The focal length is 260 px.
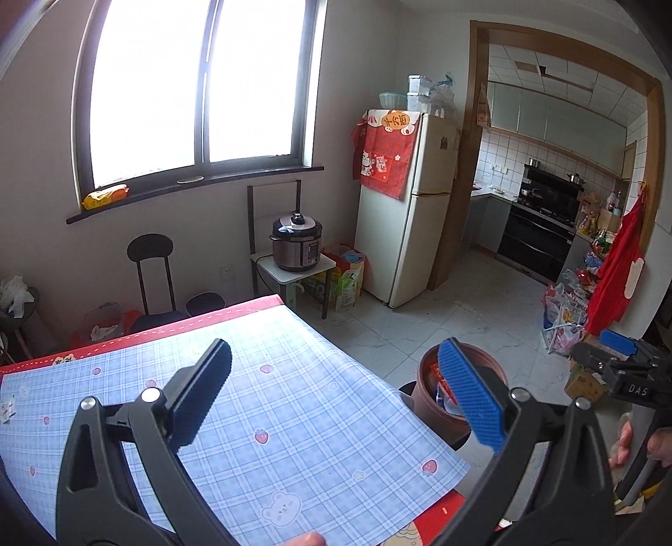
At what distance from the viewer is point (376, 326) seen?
171.5 centimetres

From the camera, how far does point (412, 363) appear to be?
1.44 meters

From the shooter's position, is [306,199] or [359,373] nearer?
[359,373]

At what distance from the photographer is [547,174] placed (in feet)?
7.45

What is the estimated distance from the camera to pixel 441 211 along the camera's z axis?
5.585 feet

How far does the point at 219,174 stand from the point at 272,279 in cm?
69.1

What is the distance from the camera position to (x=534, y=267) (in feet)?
8.20

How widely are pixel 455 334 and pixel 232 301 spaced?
61.65 inches

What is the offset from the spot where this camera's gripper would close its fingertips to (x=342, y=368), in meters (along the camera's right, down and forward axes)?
(0.012, 0.164, 0.363)

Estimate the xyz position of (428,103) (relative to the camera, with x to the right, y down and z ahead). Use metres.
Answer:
(0.555, -1.004, 1.259)

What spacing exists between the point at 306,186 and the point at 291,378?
1.38m

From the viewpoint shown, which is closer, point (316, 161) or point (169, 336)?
point (169, 336)

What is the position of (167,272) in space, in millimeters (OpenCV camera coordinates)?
(-787, 15, 1017)

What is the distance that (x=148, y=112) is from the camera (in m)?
0.87

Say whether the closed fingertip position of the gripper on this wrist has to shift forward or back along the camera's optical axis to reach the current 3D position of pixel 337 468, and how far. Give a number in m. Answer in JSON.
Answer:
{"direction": "forward", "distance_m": 0.197}

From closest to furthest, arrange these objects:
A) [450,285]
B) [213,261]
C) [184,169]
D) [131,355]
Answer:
[131,355]
[184,169]
[213,261]
[450,285]

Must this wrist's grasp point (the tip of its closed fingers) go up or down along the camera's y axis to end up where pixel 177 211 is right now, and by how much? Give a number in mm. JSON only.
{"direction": "up", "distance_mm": 335}

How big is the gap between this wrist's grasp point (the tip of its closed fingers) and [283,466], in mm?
354

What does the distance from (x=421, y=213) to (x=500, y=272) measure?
177.6 cm

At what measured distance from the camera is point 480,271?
100.33 inches

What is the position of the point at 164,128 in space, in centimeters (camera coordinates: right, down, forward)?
(-90.6, -74.3, 98.7)

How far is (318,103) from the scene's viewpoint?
1.40 m

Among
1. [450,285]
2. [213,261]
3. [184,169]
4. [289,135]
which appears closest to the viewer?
[184,169]

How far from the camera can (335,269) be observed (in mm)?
1801

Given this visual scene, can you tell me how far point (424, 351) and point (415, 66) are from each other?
2.15 meters

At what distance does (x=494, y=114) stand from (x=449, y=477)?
144.82 inches

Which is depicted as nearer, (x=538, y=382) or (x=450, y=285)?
(x=538, y=382)
